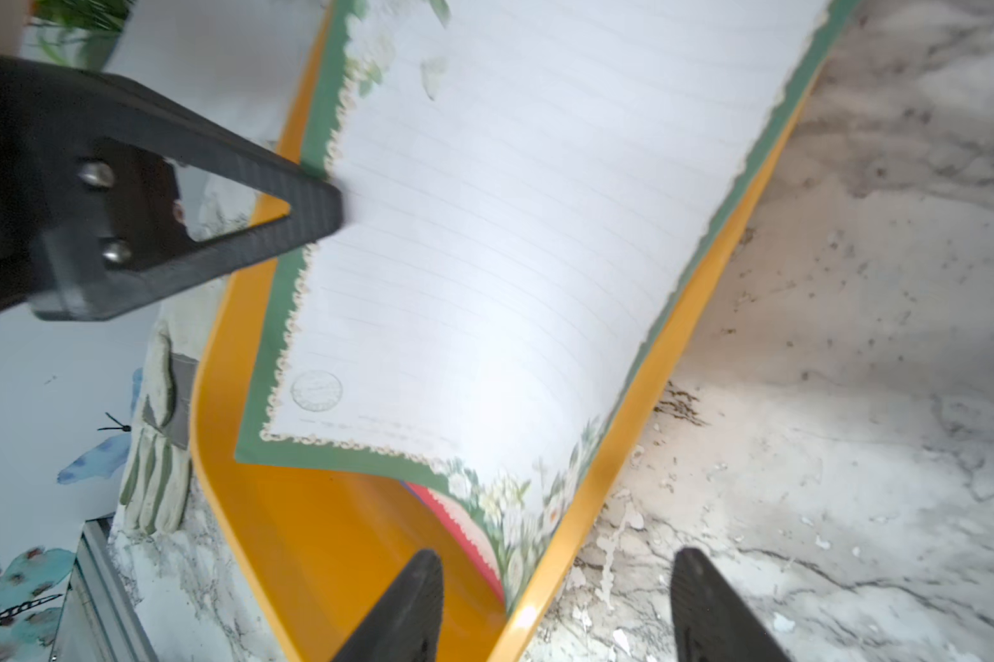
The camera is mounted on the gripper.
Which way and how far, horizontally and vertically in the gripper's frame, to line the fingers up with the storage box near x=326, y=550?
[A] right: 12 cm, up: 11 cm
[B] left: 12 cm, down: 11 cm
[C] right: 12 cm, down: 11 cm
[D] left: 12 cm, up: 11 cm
B

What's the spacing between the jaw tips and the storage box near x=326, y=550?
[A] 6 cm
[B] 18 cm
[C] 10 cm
B

